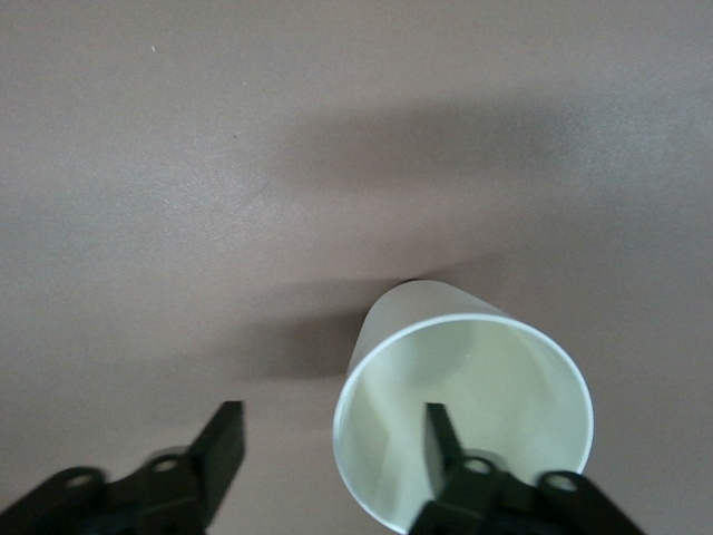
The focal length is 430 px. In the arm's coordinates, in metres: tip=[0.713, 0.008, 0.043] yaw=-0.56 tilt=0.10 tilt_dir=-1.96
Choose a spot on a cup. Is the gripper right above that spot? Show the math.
Cup: pixel (435, 344)
Going straight down, the gripper lands at: (337, 381)
Error right in the picture ≈ 0.048 m
Error up in the picture ≈ 0.018 m
Picture right, in the arm's axes = (cos(yaw), sin(yaw)) = (cos(-0.56), sin(-0.56)) = (0.847, -0.531)
Picture up, in the arm's axes = (-sin(yaw), cos(yaw)) = (0.531, 0.847)
Move = error right × picture right + error up × picture up = 0.048 × (0.847, -0.531) + 0.018 × (0.531, 0.847) = (0.050, -0.010) m
New position = tip + move = (0.713, 0.008) + (0.050, -0.010) = (0.763, -0.002) m
Length of the move = √(0.050² + (-0.010)²) = 0.051 m
Lined up (within 0.02 m)? 0.051 ≥ 0.02, so no
